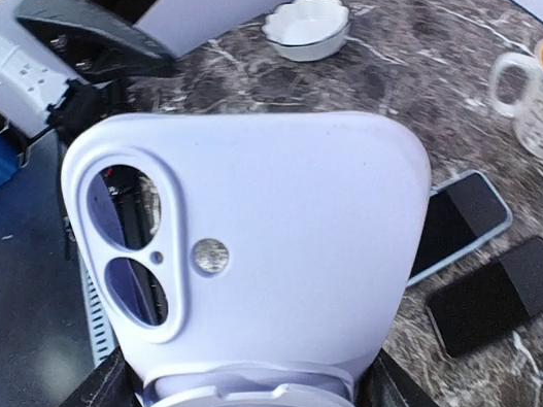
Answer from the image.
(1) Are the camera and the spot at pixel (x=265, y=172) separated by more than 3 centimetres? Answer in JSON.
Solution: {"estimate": true}
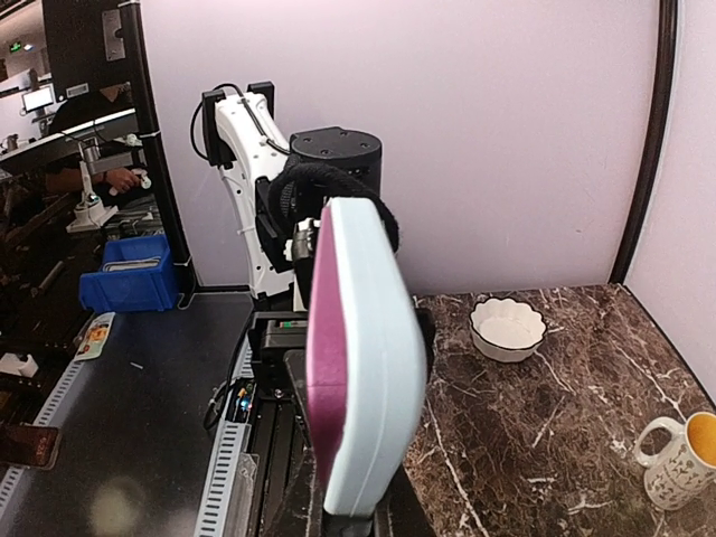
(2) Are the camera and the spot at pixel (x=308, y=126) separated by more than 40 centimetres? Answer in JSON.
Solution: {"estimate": true}
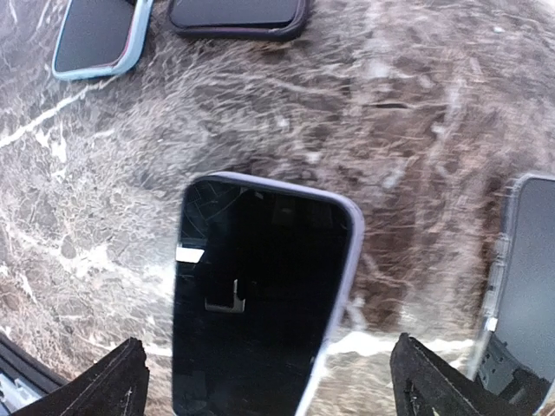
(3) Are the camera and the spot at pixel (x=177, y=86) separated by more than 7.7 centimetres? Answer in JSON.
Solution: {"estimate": true}
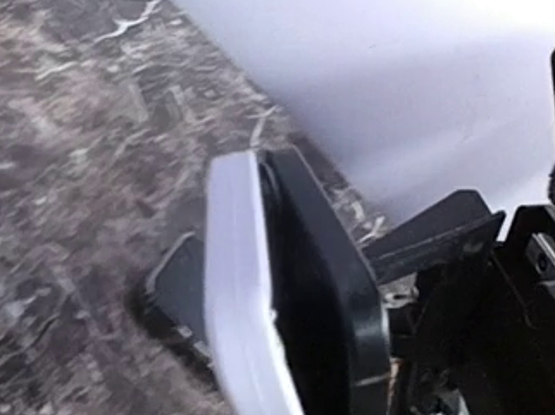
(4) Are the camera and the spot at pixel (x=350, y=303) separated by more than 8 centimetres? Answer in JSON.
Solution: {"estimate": true}
